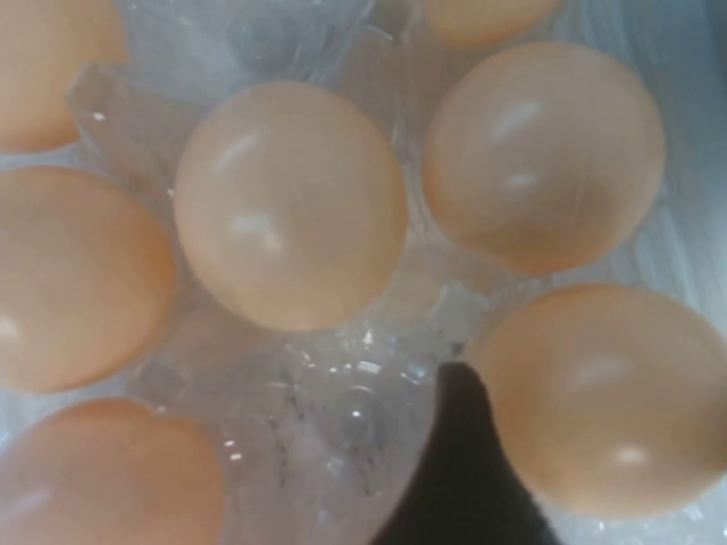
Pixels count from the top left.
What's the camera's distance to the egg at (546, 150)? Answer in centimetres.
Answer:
11.6
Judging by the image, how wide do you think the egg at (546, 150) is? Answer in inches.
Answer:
1.6
